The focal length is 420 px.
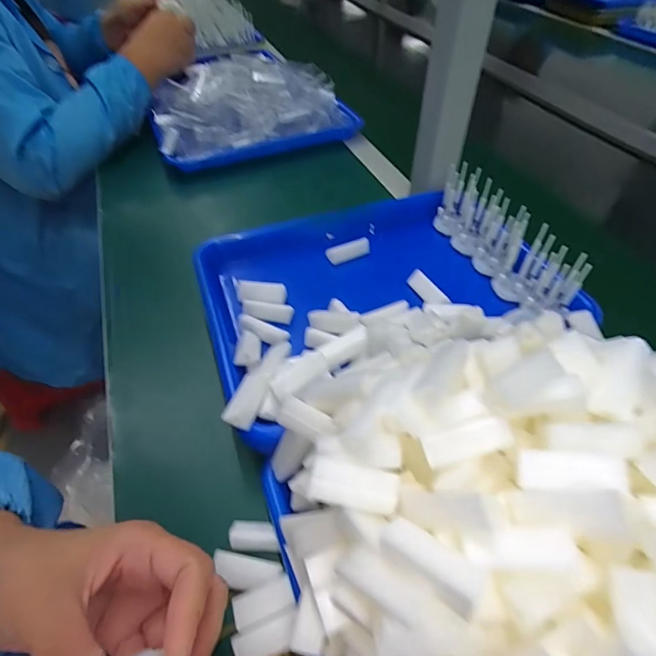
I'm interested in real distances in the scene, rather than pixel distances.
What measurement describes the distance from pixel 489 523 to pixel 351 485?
0.212 feet

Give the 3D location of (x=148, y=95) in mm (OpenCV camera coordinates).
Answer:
(-313, -405, 732)

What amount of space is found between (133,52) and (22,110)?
1.314ft

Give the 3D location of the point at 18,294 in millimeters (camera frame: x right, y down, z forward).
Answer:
(-606, -66, 824)

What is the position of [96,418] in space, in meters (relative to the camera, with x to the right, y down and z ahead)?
(-0.607, 0.238, 1.102)

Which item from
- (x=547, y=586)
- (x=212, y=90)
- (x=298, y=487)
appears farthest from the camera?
(x=212, y=90)

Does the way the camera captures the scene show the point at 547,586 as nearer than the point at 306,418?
Yes

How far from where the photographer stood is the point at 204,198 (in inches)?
25.84

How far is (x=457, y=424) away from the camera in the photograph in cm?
21.8

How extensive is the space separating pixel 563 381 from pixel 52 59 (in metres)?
0.944

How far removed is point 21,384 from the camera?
109.0 cm

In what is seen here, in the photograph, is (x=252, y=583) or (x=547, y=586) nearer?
(x=547, y=586)

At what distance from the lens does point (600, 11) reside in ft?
4.120

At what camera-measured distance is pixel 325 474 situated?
0.690 feet

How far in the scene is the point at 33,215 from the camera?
73.6cm

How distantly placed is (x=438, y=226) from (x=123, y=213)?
49.4 cm

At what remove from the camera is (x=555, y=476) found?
0.197 m

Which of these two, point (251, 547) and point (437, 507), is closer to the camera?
point (437, 507)

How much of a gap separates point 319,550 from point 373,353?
0.143 metres

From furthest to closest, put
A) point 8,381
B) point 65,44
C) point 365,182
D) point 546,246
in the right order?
1. point 8,381
2. point 65,44
3. point 365,182
4. point 546,246

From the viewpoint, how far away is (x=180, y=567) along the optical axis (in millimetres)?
204

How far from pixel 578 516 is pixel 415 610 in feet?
0.267

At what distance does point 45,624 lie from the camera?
0.177m
